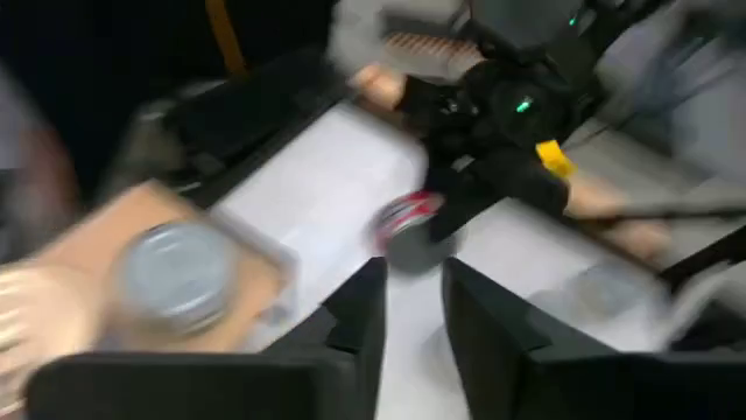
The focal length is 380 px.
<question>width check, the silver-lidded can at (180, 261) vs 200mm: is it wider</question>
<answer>nope</answer>
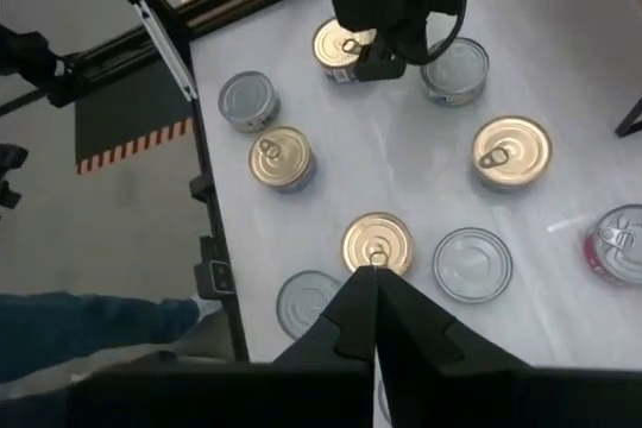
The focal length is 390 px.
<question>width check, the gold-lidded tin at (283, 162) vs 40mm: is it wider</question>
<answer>yep</answer>
